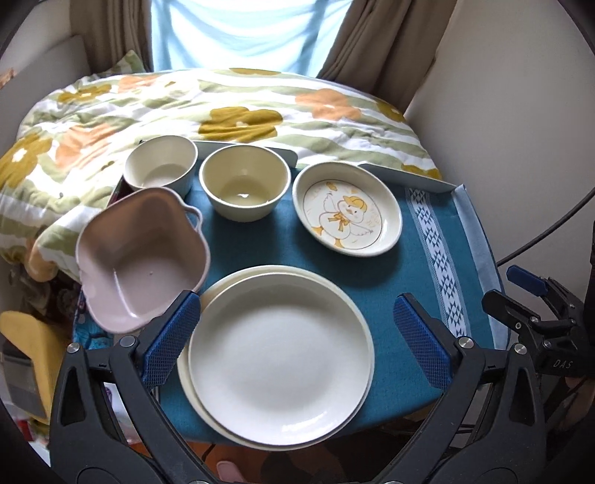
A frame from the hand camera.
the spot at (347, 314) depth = 23 centimetres
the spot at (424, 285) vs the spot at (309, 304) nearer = the spot at (309, 304)
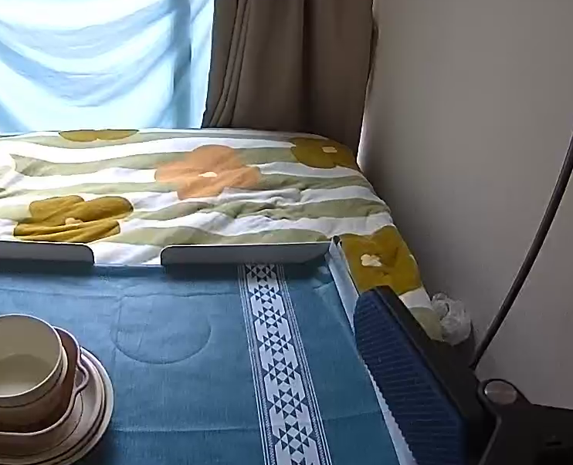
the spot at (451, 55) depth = 114 centimetres
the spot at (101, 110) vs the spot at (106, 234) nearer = the spot at (106, 234)
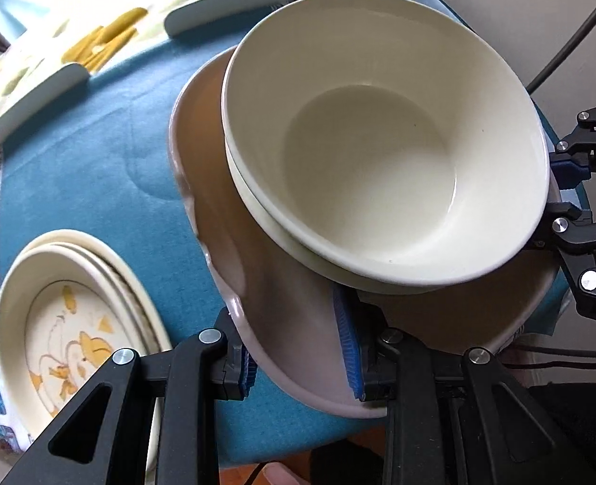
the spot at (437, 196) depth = 12 centimetres
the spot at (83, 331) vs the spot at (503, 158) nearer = the spot at (503, 158)
